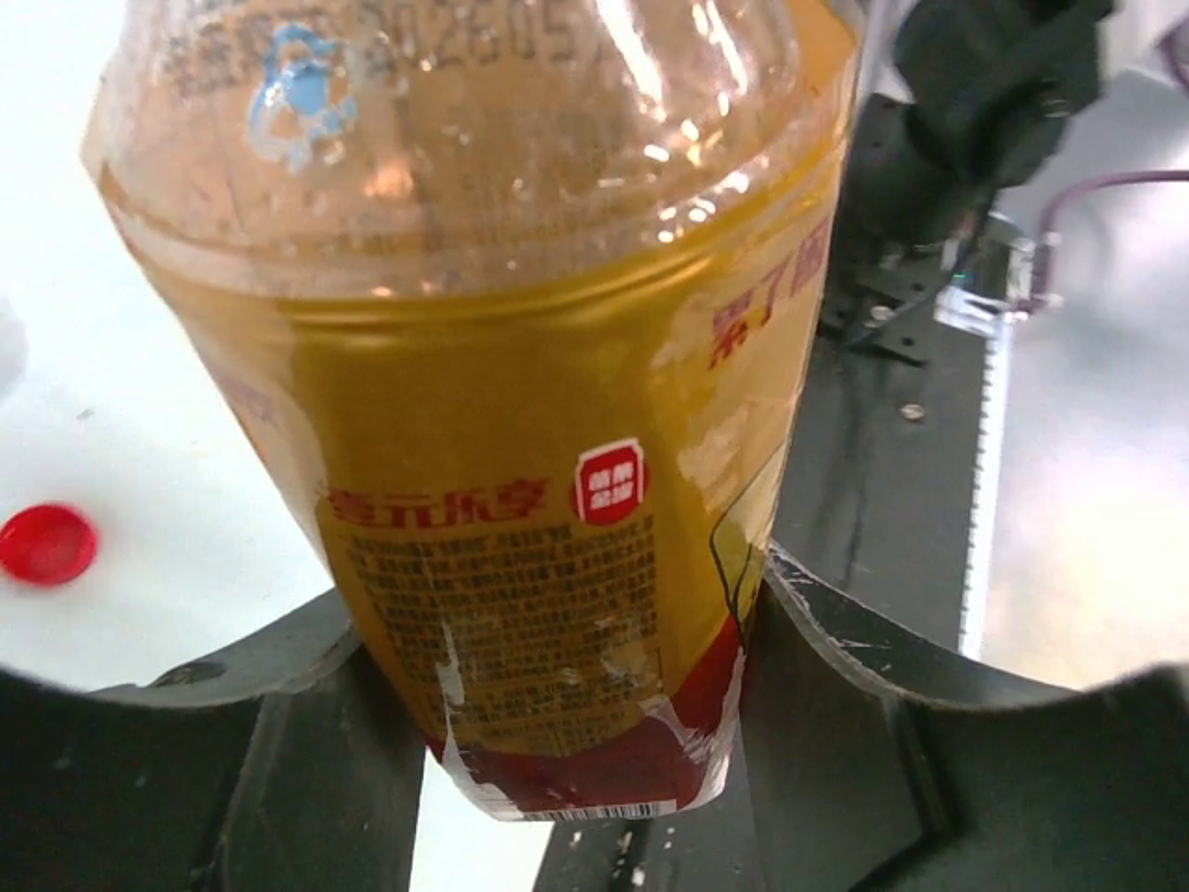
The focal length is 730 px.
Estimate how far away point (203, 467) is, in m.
0.309
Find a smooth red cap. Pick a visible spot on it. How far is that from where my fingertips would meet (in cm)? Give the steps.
Where the fingertips would meet: pixel (591, 537), depth ~ 14.9 cm
Smooth red cap: pixel (47, 543), depth ~ 28.1 cm
Forward = object depth - fingertip depth = 28.1 - 14.9 = 13.2 cm
Right of the fingertips ~ -21.5 cm
Down from the fingertips ~ 1.8 cm
Straight-line distance = sqrt(forward**2 + right**2 + down**2) = sqrt(13.2**2 + (-21.5)**2 + 1.8**2) = 25.3 cm
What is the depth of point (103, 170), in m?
0.055
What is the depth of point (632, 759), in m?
0.105
